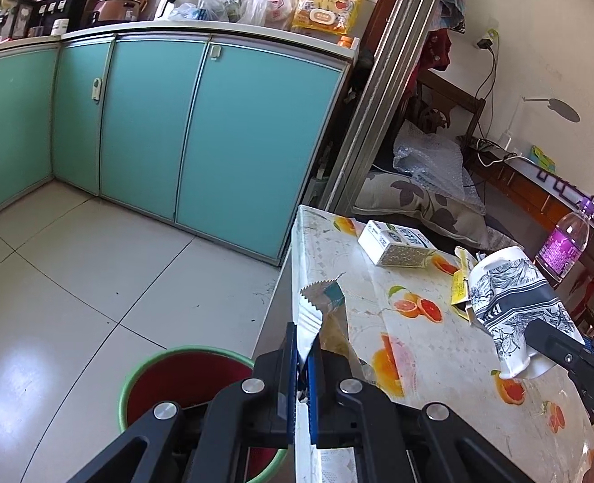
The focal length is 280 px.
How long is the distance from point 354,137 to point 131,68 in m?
0.821

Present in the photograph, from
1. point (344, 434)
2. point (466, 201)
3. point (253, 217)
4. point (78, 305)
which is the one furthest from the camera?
point (253, 217)

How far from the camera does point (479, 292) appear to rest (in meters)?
0.149

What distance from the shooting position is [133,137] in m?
0.838

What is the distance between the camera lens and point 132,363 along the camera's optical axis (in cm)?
54.2

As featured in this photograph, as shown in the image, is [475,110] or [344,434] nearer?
[344,434]

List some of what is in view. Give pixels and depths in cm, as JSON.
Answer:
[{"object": "red bin", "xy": [174, 384], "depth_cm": 40.3}]

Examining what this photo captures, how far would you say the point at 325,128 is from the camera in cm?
74.7

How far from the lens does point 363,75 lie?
34.29 inches

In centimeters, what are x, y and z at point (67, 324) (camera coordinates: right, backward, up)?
(-62.0, -53.6, -20.8)

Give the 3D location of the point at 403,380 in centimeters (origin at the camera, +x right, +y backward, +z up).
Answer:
(9.4, -21.0, -12.1)

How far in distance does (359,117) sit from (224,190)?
1.759 feet

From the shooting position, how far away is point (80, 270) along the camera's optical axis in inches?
27.40

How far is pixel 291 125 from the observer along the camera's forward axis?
2.472 ft

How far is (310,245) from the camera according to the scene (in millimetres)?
340

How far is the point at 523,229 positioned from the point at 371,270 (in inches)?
56.69

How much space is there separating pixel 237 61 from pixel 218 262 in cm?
66.2

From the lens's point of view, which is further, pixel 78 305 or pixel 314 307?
pixel 78 305
